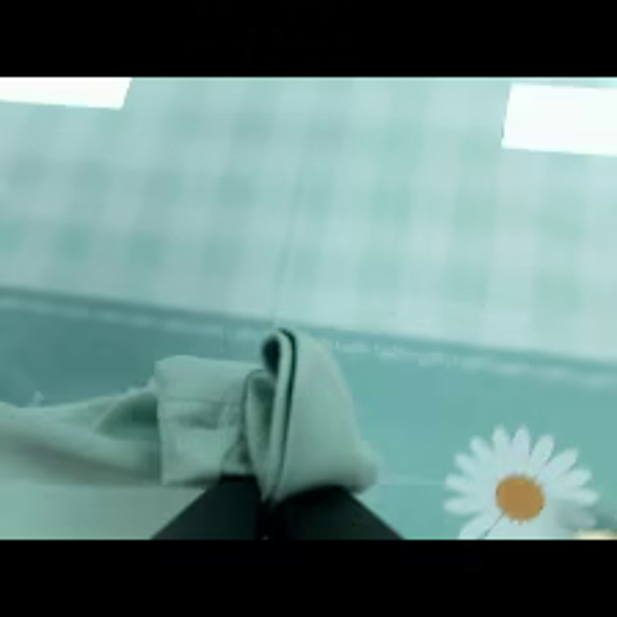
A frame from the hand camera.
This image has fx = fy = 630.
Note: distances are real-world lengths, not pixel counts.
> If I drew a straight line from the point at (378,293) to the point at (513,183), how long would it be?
Looks like 17.3 centimetres.
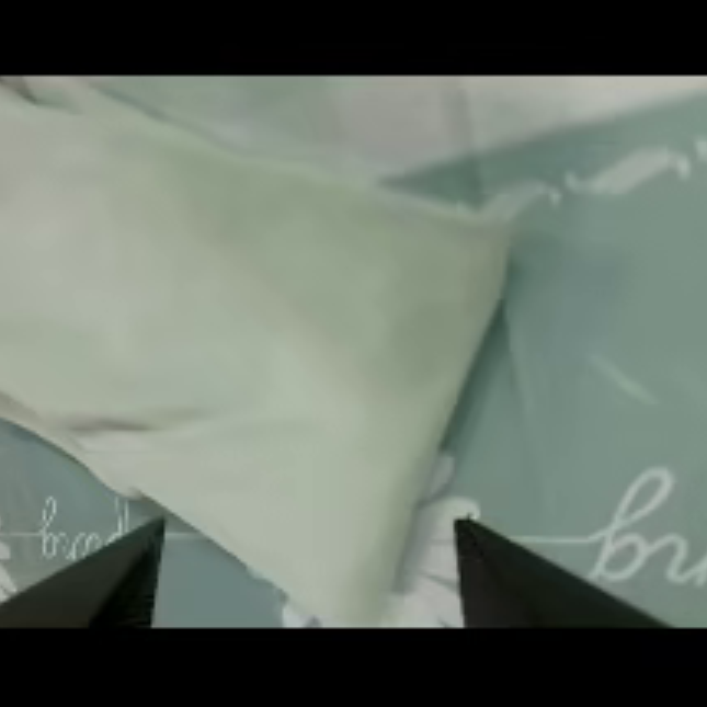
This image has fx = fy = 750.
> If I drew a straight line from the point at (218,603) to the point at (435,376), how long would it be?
Looks like 16.8 centimetres.
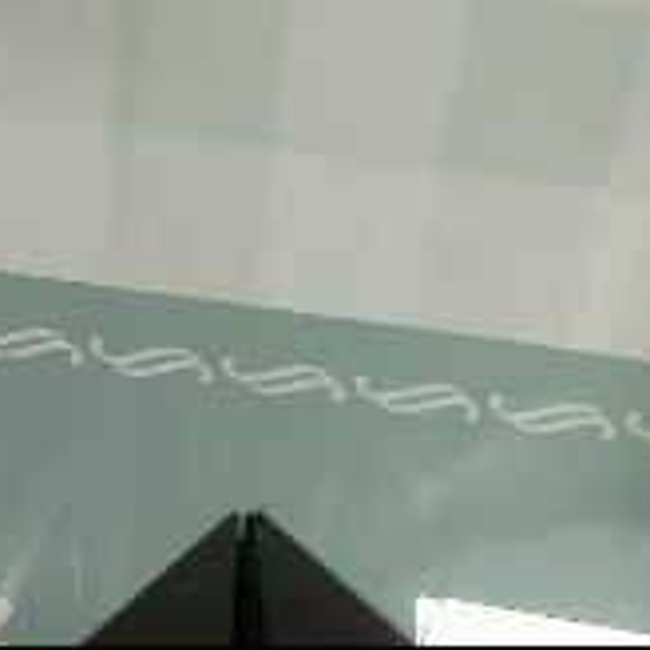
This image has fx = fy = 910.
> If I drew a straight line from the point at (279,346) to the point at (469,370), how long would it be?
Looks like 5.2 centimetres.
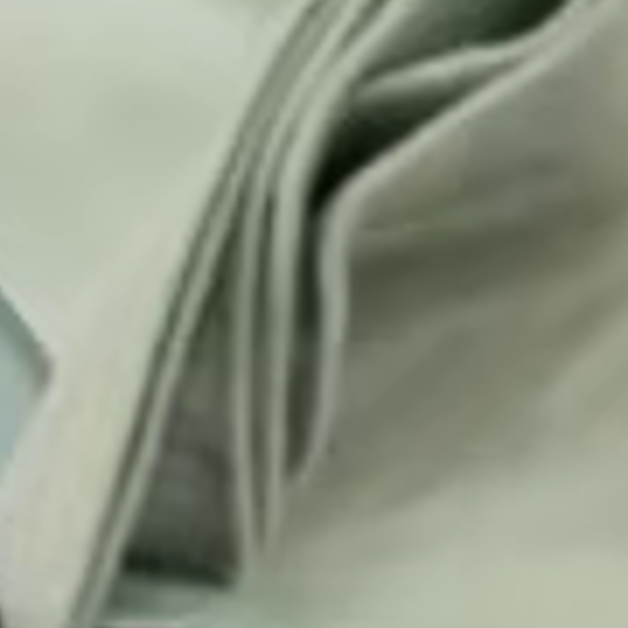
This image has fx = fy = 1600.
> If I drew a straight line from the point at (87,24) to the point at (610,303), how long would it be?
Looks like 15.6 centimetres.
